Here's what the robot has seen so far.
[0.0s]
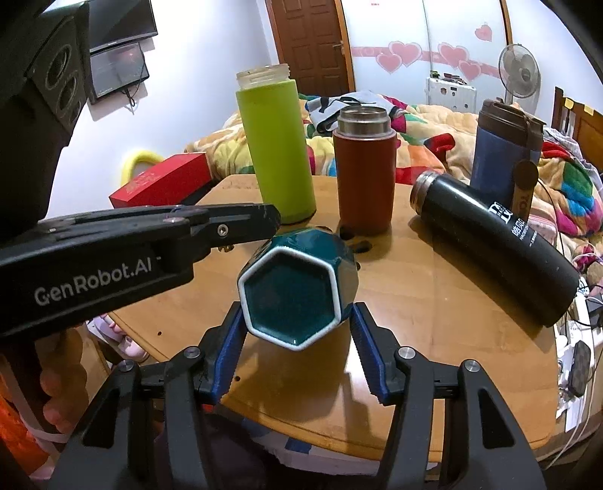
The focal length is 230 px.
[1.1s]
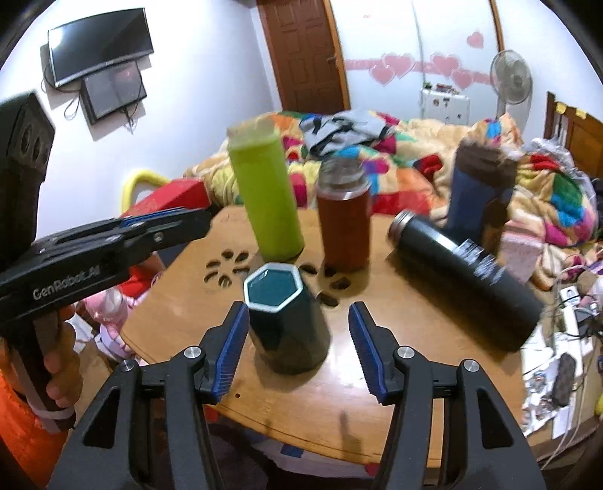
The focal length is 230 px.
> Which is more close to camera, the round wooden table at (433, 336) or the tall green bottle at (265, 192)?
the round wooden table
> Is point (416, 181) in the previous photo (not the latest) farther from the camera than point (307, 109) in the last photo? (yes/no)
no
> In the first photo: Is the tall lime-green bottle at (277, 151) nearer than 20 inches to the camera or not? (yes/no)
yes
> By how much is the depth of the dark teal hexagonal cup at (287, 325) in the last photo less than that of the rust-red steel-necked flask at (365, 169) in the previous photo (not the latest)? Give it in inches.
1.3 inches
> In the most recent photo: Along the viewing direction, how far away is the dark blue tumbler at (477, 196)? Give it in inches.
roughly 7.1 inches
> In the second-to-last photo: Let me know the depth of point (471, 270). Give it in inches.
roughly 7.3 inches
